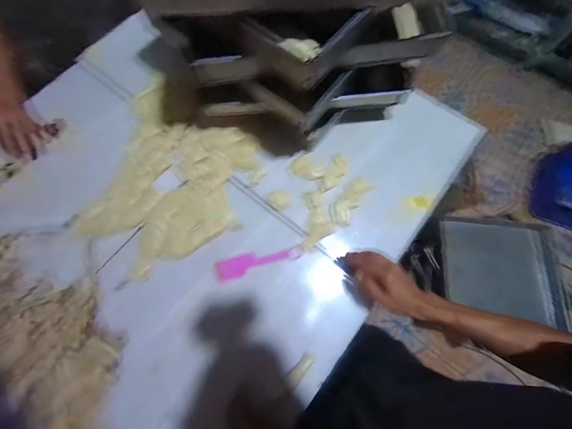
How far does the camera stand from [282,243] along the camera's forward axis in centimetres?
52.8

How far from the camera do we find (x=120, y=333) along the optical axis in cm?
46.5

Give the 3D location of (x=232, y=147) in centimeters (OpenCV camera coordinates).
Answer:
(-12.9, -16.2, 57.8)

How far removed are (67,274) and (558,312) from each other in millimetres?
1685

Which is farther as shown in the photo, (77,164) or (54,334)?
(77,164)

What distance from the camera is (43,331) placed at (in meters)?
0.43

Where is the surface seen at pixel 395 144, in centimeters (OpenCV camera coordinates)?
(34.1, -21.8, 74.8)

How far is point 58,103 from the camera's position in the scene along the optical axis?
59.9 centimetres

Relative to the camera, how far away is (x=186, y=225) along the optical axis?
0.53 meters

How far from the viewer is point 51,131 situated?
0.59 metres

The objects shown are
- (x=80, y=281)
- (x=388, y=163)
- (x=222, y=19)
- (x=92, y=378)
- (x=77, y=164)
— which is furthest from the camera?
(x=388, y=163)

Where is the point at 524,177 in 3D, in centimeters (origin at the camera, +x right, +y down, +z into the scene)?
(149.2, -23.3, 150.5)

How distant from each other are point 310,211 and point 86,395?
1.740 ft

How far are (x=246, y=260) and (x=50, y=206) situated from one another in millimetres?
481

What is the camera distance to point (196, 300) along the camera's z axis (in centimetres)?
48.1

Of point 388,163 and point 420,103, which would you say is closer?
point 420,103

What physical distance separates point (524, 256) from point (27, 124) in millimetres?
1725

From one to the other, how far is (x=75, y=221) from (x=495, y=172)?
2.01 m

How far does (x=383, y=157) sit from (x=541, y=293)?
0.94 meters

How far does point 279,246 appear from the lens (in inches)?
20.75

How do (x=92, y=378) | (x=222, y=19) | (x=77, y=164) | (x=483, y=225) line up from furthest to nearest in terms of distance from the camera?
(x=483, y=225) > (x=77, y=164) > (x=92, y=378) > (x=222, y=19)

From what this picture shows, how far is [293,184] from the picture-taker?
55.9 centimetres
